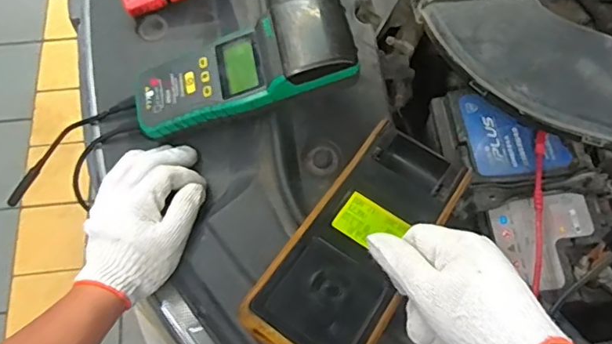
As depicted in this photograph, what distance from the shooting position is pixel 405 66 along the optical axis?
0.721 meters

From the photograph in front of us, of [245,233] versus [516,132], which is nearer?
[245,233]

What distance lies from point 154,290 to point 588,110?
45.4cm

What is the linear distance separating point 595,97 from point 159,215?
1.454 feet

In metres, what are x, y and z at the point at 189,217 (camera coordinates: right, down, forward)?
(-0.110, 0.043, 0.499)

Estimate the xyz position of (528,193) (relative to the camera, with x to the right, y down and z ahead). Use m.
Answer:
(0.248, 0.023, 0.583)

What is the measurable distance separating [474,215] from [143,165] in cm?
36.1

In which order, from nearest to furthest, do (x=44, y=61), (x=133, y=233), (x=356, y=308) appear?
1. (x=356, y=308)
2. (x=133, y=233)
3. (x=44, y=61)

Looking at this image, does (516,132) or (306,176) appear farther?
(516,132)

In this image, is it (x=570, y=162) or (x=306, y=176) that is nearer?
(x=306, y=176)

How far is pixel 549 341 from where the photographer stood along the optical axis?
1.110 feet

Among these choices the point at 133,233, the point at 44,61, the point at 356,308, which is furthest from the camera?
the point at 44,61

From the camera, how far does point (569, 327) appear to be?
0.439 metres

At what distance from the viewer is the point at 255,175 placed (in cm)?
53.7

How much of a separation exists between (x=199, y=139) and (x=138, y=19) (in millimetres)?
190

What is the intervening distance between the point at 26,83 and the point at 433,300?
1824mm

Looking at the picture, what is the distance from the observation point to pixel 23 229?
5.354 feet

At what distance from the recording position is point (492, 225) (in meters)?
0.579

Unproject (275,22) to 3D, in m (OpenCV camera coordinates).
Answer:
(-0.030, -0.148, 0.520)

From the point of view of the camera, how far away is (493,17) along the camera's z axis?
57.4cm

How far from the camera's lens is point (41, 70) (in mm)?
1820

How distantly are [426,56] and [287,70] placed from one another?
0.515 meters

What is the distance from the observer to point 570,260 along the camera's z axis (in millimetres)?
563
